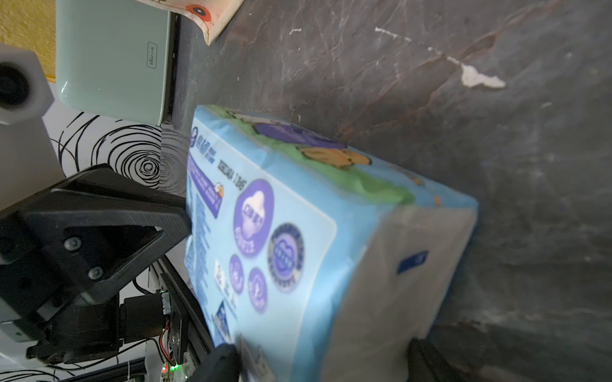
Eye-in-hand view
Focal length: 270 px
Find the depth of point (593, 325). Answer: It's 6.2 centimetres away.
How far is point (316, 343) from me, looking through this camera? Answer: Approximately 6.5 centimetres.
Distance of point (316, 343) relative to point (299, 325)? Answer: They're about 0.6 centimetres apart.
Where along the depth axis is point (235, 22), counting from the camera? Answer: Approximately 28.2 centimetres.
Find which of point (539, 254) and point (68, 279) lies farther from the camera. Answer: I'd go with point (68, 279).
